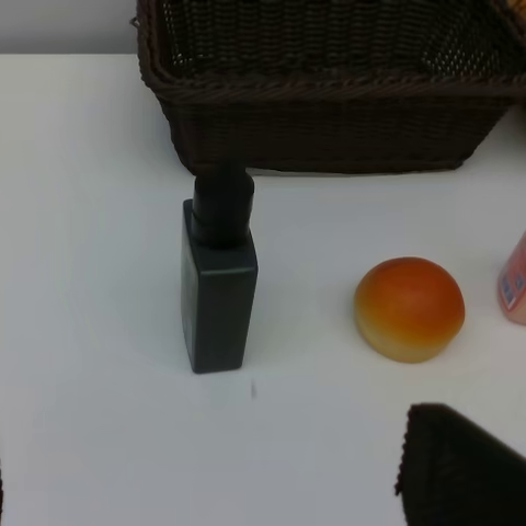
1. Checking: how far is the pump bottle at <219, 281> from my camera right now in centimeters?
34.2
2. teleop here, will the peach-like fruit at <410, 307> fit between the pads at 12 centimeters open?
yes
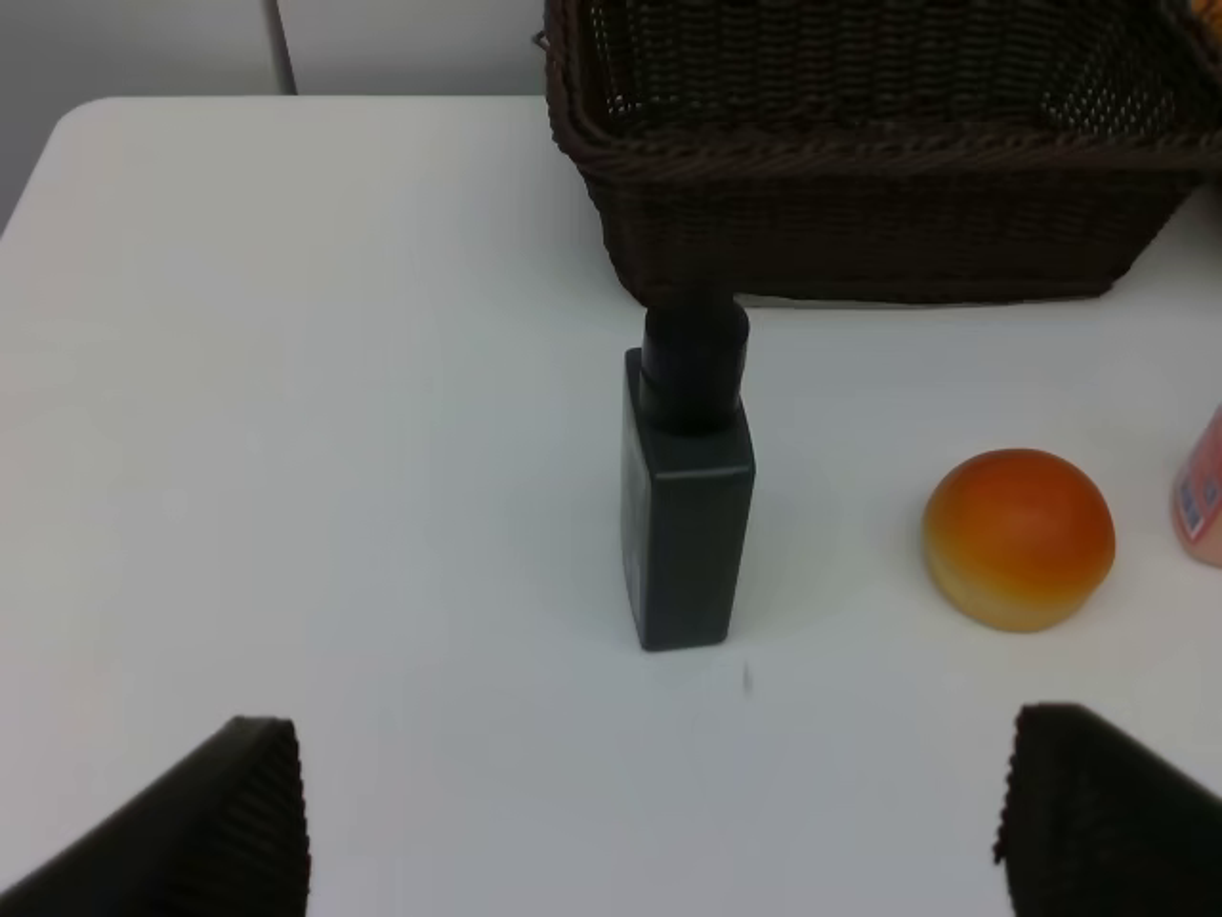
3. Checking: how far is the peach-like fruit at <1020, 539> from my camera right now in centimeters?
41.2
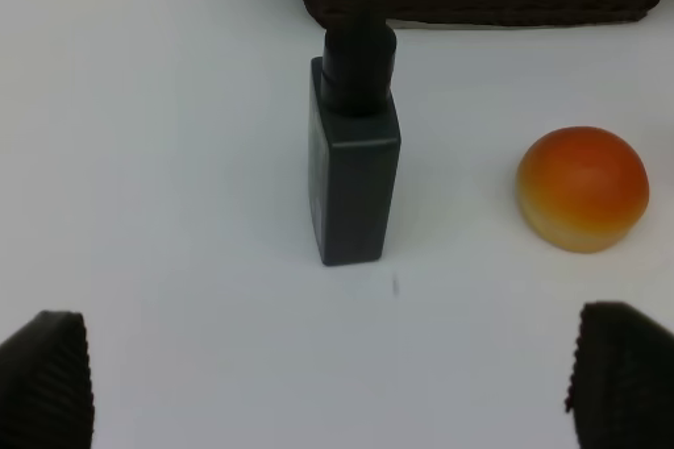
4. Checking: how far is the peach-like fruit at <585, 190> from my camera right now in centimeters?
41.0
